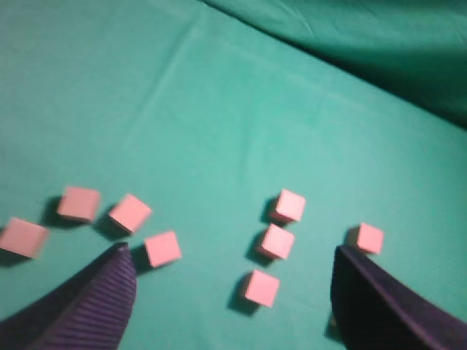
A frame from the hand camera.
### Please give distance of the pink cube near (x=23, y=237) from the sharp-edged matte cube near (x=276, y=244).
24.7 centimetres

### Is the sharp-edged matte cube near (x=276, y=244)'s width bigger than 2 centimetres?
Yes

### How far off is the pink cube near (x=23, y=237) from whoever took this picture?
33.2 centimetres

